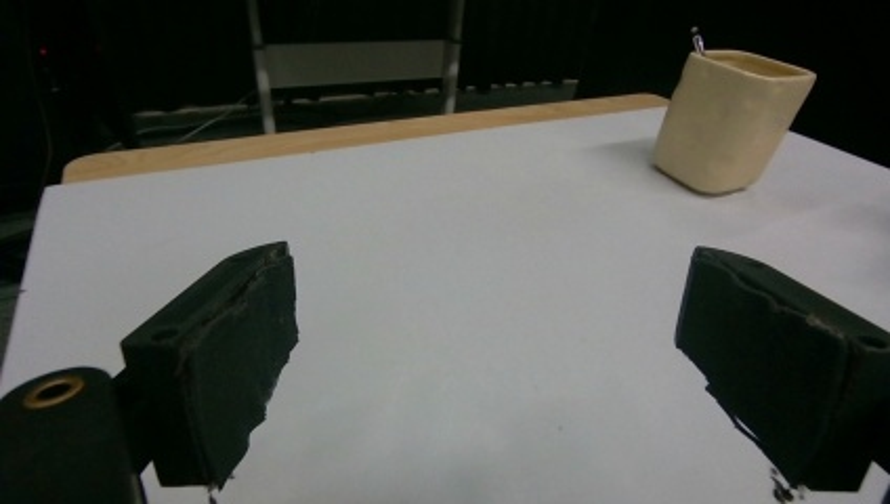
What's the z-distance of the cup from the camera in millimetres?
381
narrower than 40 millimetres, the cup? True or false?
False
